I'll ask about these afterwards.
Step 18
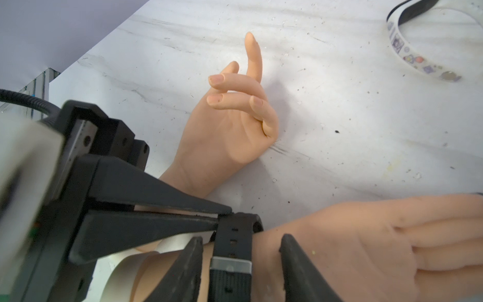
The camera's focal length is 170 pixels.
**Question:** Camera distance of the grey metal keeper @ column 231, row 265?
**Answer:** 8.9 centimeters

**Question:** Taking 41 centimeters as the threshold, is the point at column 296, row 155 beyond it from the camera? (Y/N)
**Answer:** N

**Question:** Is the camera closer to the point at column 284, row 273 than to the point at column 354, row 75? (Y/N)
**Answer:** Y

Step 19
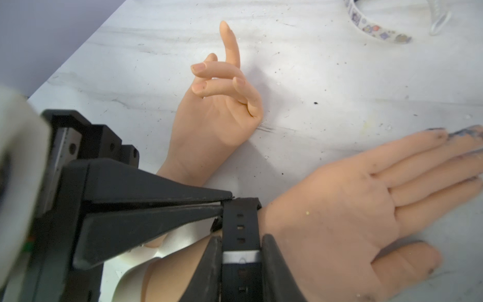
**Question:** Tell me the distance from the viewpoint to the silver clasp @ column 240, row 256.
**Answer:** 8.3 centimeters

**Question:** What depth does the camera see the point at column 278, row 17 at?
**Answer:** 23.2 centimeters

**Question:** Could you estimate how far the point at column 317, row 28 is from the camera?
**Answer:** 20.8 centimeters

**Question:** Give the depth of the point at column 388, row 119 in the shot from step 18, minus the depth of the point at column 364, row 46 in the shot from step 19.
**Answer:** -2.7 centimeters

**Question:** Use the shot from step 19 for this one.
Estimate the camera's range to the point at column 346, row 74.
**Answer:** 18.0 centimeters

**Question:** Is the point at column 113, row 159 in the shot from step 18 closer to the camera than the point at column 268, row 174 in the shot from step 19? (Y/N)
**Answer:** Y

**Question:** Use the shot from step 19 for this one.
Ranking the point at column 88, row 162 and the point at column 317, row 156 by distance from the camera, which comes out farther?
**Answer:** the point at column 317, row 156

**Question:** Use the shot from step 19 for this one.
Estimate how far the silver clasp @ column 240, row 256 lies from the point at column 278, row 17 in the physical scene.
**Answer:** 26.6 centimeters

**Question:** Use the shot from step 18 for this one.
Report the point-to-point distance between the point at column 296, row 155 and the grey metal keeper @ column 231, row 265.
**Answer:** 11.3 centimeters

